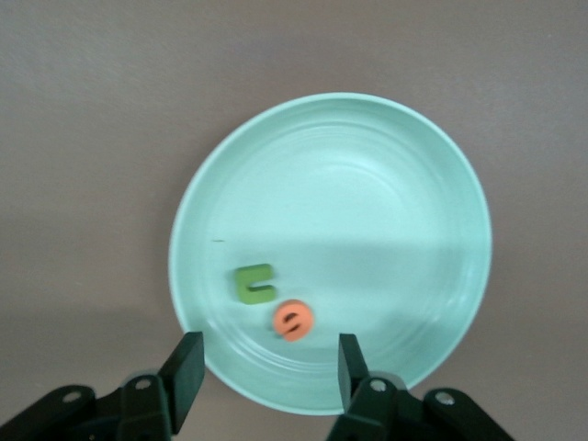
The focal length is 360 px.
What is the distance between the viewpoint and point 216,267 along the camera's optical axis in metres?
0.221

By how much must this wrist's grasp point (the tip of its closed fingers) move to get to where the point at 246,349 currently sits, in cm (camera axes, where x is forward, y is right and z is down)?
(6.8, -2.2, 2.3)

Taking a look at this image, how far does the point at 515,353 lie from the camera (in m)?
0.277

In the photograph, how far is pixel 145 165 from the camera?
21.1 centimetres

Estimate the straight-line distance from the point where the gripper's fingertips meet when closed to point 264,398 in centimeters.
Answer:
8.1

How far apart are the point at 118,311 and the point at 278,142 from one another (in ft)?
0.479

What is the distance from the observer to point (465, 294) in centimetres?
23.8

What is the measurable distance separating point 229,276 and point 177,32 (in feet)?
0.481

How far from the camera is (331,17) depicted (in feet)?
0.704

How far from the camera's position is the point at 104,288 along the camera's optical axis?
21.9 centimetres

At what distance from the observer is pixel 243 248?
0.223 m

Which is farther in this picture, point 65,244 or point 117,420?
point 65,244

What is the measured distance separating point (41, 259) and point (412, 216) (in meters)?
0.231

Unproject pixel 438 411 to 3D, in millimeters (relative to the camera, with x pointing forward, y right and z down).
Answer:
(100, 40, 54)

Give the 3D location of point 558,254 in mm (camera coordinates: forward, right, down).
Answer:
(268, 200, 25)

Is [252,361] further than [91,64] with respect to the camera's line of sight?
Yes

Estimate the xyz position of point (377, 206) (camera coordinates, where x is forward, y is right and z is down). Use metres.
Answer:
(0.231, 0.052, -0.010)

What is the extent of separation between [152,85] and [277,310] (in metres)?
0.156

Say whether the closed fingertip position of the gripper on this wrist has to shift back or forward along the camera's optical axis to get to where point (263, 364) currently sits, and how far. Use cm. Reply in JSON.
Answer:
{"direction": "forward", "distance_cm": 7.0}

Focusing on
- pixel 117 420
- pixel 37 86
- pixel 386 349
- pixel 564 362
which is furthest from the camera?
pixel 564 362

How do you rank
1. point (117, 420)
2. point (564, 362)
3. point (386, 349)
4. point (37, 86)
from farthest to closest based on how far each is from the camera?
point (564, 362) > point (386, 349) > point (37, 86) > point (117, 420)

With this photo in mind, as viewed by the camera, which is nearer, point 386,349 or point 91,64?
point 91,64

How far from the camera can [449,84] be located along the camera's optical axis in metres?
0.233

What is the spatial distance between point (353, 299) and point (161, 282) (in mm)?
126

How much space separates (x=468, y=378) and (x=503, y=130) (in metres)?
0.188

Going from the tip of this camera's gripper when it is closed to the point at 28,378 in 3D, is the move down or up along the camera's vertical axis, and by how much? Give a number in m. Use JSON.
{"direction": "down", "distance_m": 0.038}

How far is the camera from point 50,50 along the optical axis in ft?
0.635
